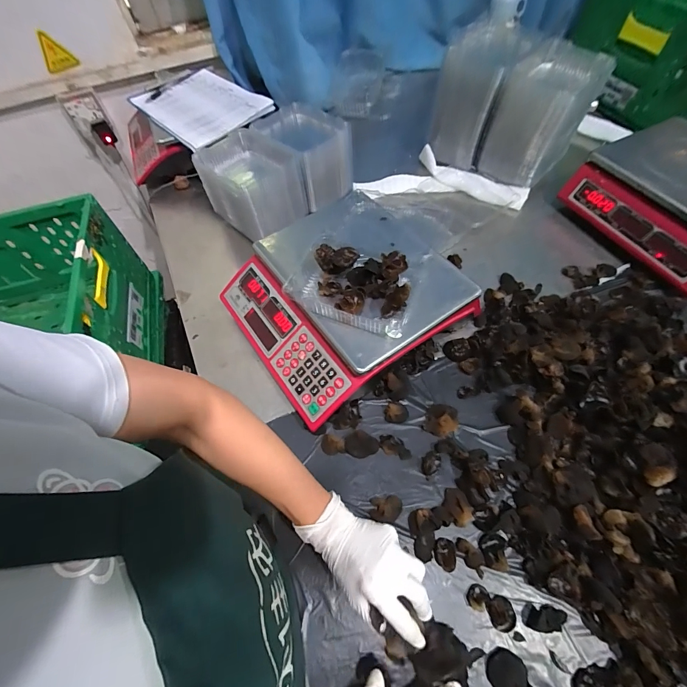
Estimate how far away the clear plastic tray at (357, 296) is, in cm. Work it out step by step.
Edges: (285, 284), (405, 323)
Real span: about 17.9 cm
Apparent span = sqrt((405 - 285)^2 + (323 - 284)^2) = 126 px
Focal length: about 340 px
Distance = focal length * real span / apparent span = 340 * 17.9 / 126 = 48.3 cm
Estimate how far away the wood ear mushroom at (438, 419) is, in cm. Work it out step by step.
Edges: (423, 423), (459, 423)
Real span: about 5.2 cm
Apparent span = 459 - 423 = 36 px
Distance = focal length * real span / apparent span = 340 * 5.2 / 36 = 49.1 cm
